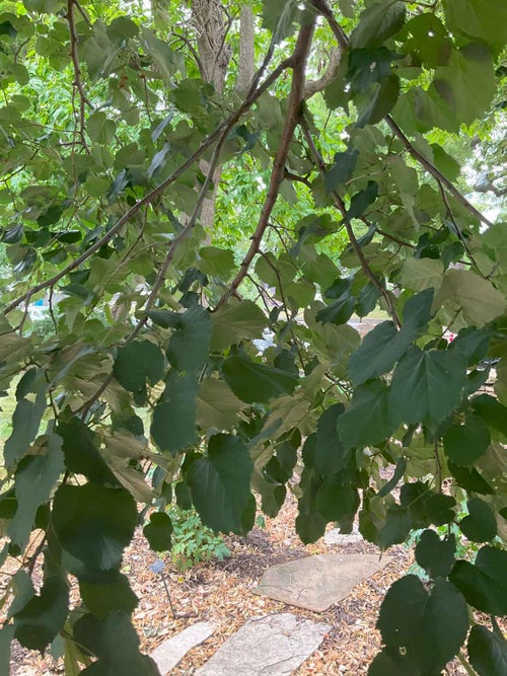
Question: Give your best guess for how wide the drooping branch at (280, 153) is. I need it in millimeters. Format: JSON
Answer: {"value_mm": 18}

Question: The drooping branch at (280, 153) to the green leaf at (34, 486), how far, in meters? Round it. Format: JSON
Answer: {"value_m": 0.70}

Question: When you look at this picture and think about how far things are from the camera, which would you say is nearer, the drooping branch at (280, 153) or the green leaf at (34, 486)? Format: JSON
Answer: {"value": "green leaf"}

